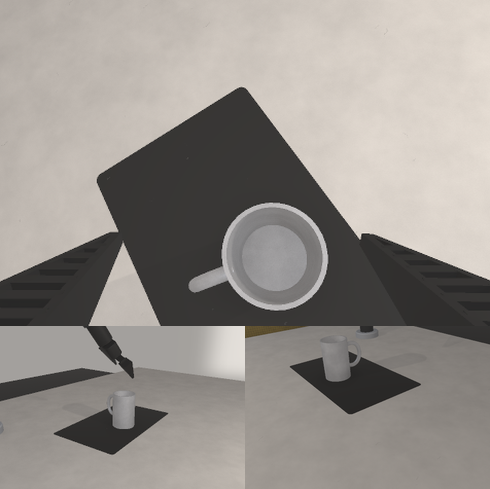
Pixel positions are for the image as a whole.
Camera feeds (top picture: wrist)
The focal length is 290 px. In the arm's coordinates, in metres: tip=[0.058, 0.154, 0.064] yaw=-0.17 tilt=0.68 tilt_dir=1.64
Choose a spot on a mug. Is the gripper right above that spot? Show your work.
Mug: at (271, 257)
Where the gripper would land if lowered vertically: (260, 251)
Offset right in the picture ≈ 0.011 m
Offset up in the picture ≈ -0.004 m
Picture right, in the arm's axes = (cos(yaw), sin(yaw)) = (cos(-0.17), sin(-0.17)) = (0.986, -0.169)
Picture up, in the arm's axes = (-sin(yaw), cos(yaw)) = (0.169, 0.986)
Move = offset right * picture right + offset up * picture up = 0.011 * (0.986, -0.169) + (-0.004) * (0.169, 0.986) = (0.010, -0.006) m
New position = tip + move = (0.058, 0.154) + (0.010, -0.006) = (0.068, 0.148) m
Length of the move = sqrt(0.010^2 + (-0.006)^2) = 0.012 m
Lined up (within 0.02 m)? 0.012 < 0.02, so yes
